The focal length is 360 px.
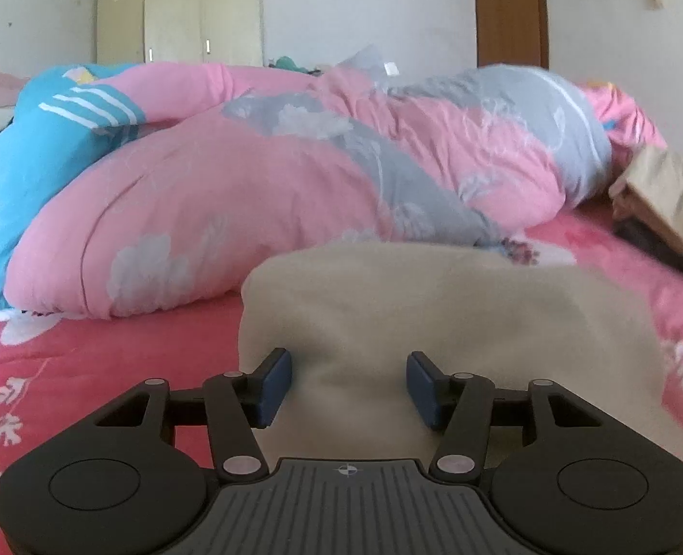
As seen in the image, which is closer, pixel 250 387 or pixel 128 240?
pixel 250 387

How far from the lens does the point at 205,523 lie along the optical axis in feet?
0.15

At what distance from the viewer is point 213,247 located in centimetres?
34.0

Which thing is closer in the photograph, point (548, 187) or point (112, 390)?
point (112, 390)

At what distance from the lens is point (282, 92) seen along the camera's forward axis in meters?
0.52

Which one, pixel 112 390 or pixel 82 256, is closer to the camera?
pixel 112 390

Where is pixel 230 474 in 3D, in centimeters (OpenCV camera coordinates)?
(-2.1, 3.8, 6.0)

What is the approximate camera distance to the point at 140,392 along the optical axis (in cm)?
8.6

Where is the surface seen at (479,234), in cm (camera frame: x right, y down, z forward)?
(17.6, -5.5, 43.6)

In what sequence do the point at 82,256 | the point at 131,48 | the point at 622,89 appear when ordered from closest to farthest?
the point at 82,256 → the point at 622,89 → the point at 131,48

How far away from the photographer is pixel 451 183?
452 millimetres

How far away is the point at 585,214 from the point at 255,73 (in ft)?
2.28

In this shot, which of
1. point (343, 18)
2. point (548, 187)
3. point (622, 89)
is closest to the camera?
point (548, 187)

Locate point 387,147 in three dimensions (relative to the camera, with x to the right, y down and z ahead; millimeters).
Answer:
(56, -158, 419)

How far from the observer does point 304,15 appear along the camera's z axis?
197.7 centimetres

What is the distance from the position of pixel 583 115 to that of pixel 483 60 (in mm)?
2244

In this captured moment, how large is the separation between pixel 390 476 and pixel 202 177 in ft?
1.18

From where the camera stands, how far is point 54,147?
1.005 feet

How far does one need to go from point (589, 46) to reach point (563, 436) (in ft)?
6.91

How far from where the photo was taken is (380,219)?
0.39 metres

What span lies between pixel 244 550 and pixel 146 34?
2281 mm

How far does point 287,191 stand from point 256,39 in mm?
1916

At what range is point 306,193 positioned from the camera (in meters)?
0.37
